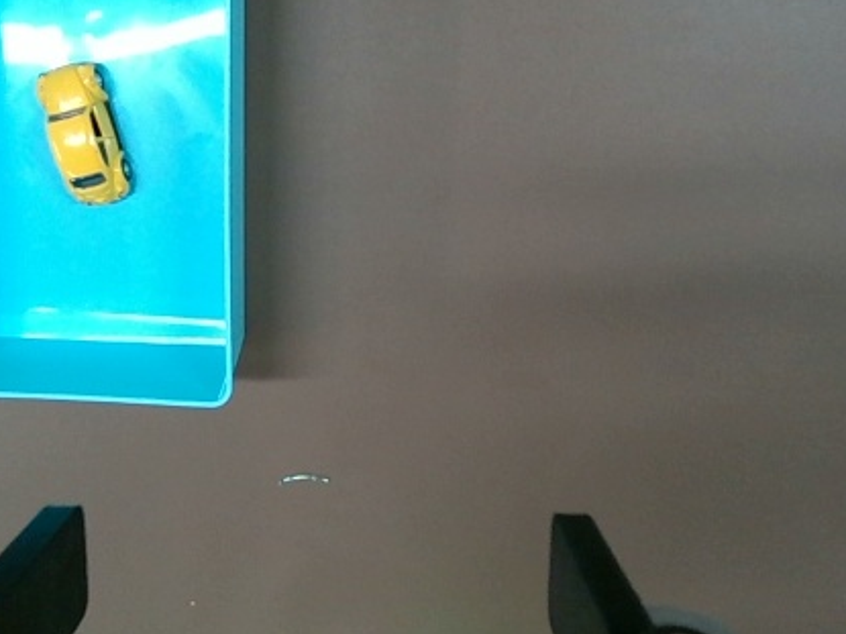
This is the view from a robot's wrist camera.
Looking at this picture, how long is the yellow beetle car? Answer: 10.2 centimetres.
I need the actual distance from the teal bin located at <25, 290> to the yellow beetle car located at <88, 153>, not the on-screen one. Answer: 13.8 centimetres.
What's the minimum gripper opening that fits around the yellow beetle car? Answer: 4.8 centimetres.
